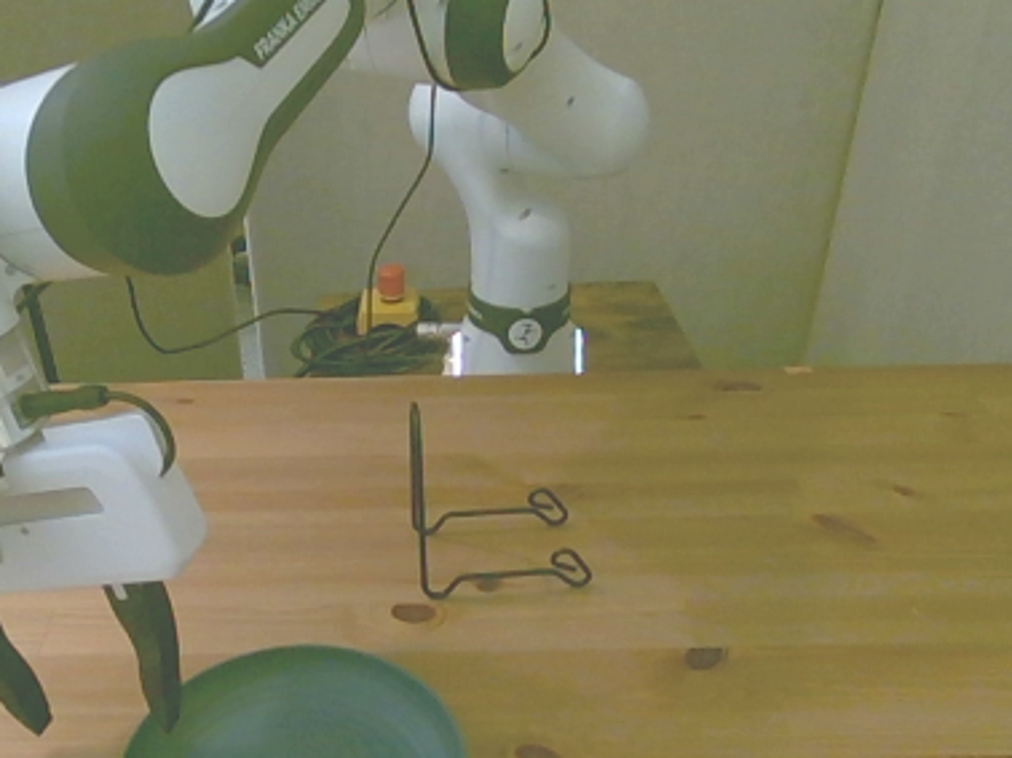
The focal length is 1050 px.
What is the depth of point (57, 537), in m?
0.493
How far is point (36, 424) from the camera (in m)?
0.485
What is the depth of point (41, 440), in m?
0.474
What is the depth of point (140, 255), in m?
0.450
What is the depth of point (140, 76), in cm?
43.0
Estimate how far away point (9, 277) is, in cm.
49.9
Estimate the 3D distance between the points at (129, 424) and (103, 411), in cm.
1.4
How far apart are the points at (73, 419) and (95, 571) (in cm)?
7.5
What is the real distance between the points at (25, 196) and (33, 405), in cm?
9.2
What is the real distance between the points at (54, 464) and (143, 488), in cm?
4.2
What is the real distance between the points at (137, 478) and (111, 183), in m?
0.127
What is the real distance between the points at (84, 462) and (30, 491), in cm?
4.0
